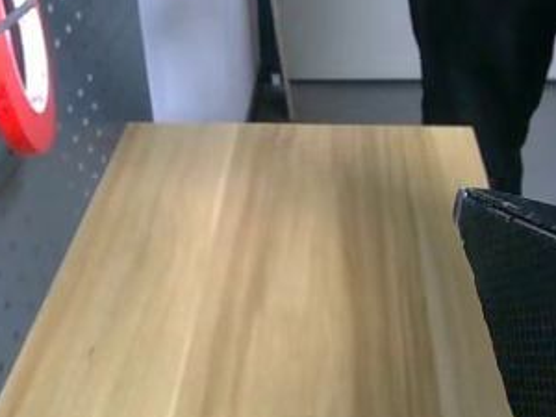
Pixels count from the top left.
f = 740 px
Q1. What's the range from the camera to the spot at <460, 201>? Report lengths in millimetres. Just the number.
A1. 112

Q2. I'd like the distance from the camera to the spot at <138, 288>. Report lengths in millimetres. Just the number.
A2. 449

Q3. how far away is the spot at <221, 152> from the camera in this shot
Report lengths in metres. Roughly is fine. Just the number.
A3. 0.57

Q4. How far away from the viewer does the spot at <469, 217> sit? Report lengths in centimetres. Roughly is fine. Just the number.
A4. 11

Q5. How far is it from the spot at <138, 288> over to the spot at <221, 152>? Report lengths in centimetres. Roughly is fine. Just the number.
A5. 16

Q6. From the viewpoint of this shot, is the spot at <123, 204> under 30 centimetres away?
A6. No

